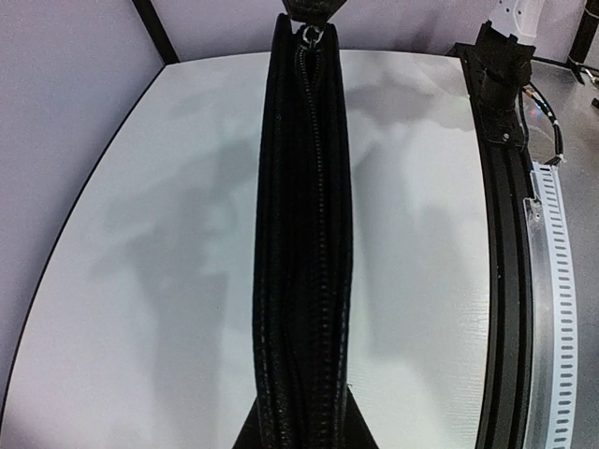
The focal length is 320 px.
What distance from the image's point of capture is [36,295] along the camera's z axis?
1.494 feet

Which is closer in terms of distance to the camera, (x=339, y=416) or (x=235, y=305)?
(x=339, y=416)

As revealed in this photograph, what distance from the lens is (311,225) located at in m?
0.083

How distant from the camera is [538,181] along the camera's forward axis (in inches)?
14.60

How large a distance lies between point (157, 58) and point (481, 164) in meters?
0.811

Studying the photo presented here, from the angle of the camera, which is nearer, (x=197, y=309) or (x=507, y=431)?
(x=507, y=431)

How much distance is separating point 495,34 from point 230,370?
1.847 ft

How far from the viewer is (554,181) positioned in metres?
0.365

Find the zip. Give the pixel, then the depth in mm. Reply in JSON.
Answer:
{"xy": [314, 187], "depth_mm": 87}

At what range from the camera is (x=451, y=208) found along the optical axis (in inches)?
15.12

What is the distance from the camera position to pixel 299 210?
0.087 metres

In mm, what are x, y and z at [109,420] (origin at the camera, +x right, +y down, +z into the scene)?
(-247, 263, 329)

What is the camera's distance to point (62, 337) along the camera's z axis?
1.324 feet

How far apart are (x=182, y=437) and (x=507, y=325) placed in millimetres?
401

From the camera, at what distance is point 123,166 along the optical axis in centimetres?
55.6

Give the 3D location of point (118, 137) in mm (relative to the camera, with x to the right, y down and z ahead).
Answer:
(-378, -193, 612)

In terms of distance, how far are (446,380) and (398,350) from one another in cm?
6.6

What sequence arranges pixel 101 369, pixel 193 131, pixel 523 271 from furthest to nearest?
pixel 193 131
pixel 101 369
pixel 523 271
